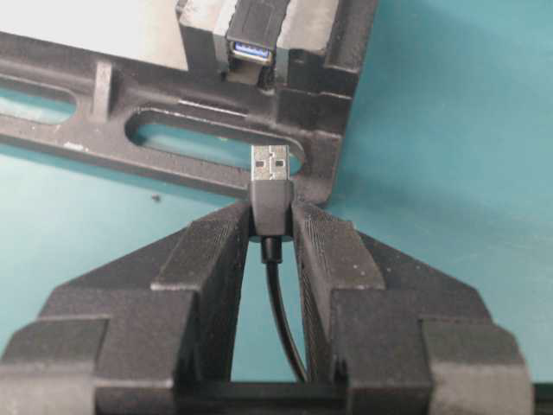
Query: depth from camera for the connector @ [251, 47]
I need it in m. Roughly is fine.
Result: It's about 0.21 metres away.
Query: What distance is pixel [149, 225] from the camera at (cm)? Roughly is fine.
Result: Its depth is about 24 centimetres.
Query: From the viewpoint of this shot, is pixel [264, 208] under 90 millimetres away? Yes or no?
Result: no
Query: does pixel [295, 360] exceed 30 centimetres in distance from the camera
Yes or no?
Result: no
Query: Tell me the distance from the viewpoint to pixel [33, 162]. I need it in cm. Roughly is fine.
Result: Close to 25 centimetres.
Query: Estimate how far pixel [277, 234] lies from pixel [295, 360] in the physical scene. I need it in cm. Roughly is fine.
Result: ~4 centimetres
